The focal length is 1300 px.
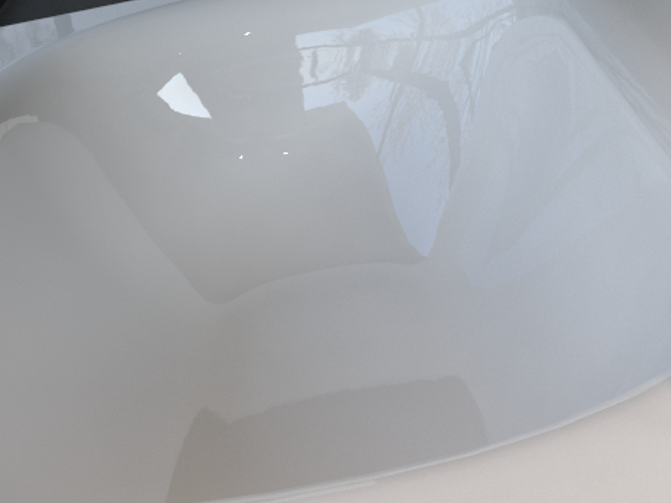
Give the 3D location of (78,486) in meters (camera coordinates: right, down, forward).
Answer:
(-0.34, 0.31, 1.73)

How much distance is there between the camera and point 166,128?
2528mm

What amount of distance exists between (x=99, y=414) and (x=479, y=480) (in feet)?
3.34

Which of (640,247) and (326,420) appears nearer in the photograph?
(640,247)

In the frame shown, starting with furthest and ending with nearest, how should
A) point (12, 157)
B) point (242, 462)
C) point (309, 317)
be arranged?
point (309, 317)
point (12, 157)
point (242, 462)

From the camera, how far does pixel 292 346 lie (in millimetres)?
2227

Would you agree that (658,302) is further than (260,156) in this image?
No

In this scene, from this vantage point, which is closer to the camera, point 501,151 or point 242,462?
point 242,462

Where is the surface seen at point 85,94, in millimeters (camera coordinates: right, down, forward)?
(-473, -298, 2447)

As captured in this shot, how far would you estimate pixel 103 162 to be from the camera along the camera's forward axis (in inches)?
95.6

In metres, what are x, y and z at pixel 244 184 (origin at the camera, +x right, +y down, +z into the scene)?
(-0.18, -0.13, 2.56)

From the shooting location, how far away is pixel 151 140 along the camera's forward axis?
2511mm

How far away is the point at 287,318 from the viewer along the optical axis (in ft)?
7.62

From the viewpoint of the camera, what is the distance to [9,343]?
181 centimetres

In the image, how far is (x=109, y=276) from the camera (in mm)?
2256

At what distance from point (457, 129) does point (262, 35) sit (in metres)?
0.43

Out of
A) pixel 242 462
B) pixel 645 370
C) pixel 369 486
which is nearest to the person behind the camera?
pixel 369 486

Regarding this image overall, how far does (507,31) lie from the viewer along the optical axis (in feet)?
7.73

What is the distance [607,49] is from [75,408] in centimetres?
93

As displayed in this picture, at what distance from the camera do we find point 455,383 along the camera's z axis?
203 cm

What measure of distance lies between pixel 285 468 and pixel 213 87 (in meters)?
0.93

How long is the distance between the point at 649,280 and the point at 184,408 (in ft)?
2.69

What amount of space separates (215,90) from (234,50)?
0.09m
